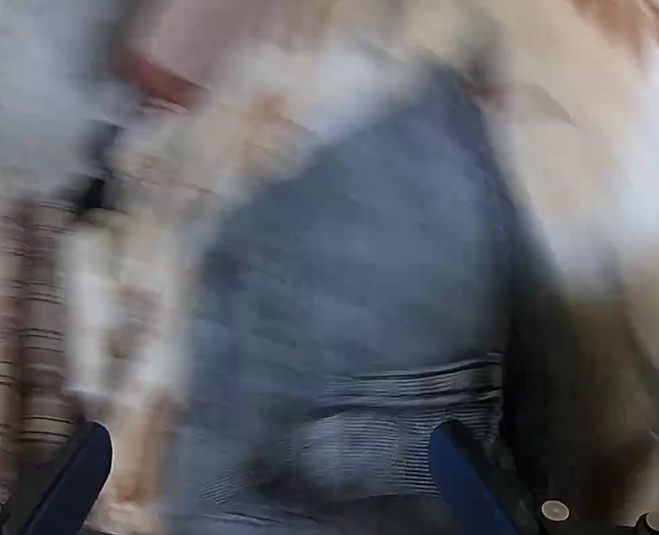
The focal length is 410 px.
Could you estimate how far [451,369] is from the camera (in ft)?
0.48

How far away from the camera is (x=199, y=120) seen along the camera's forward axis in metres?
0.62

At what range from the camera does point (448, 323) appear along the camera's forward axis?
154 millimetres

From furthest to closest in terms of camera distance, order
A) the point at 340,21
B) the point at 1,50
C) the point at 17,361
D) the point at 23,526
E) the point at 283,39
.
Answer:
the point at 1,50
the point at 17,361
the point at 283,39
the point at 340,21
the point at 23,526

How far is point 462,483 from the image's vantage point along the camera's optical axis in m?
0.09

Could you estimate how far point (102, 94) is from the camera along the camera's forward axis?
2.272ft

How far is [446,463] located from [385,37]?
283 mm

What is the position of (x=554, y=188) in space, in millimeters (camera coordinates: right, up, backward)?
(90, 32, -144)

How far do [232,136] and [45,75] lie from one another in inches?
34.59

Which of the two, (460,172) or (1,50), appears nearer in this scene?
(460,172)

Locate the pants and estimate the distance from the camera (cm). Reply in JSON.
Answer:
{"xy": [352, 289], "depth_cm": 19.5}

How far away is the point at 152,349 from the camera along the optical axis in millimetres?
442

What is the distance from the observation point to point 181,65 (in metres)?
0.65

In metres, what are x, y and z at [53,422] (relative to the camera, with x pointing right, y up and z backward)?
(-0.452, -0.254, -0.535)

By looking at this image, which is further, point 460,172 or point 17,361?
point 17,361

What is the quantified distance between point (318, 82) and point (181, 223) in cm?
27.0

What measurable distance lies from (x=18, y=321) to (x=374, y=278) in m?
0.69

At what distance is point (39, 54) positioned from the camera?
0.81 metres
